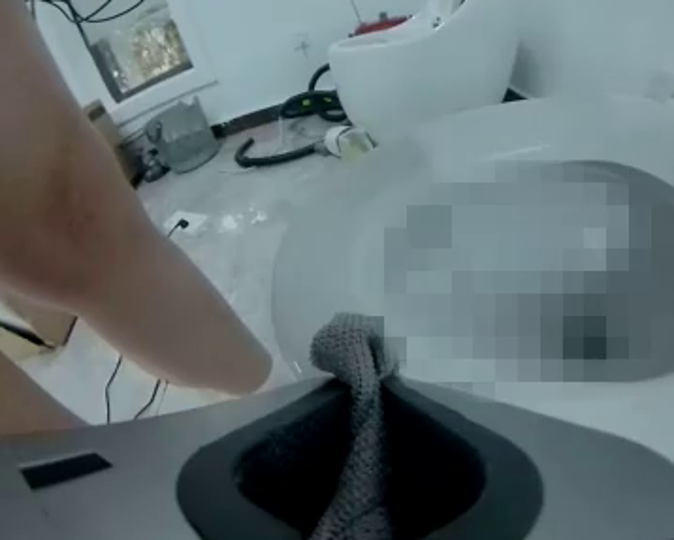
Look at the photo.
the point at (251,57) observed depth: 140.6 cm
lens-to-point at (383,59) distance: 73.8 cm
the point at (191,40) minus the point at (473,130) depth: 107.3 cm
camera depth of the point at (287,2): 117.9 cm
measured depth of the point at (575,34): 55.8 cm
